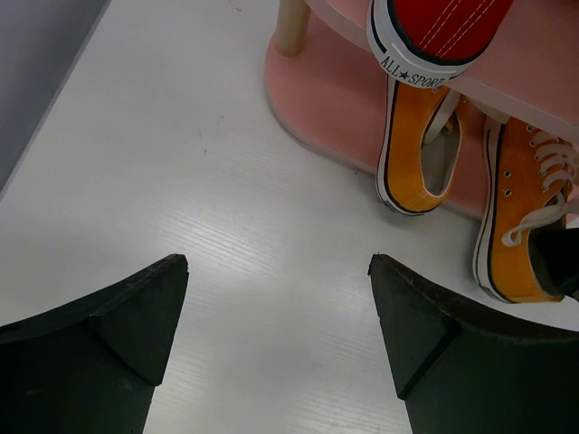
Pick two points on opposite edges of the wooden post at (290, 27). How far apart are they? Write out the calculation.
True size ≈ 2.8 cm
Endpoints: (277, 26), (306, 29)
Size in the image = √((306 − 277)² + (29 − 26)²) = 29 px
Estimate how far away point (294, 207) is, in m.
0.38
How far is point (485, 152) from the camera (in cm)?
37.9
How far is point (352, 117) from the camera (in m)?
0.37
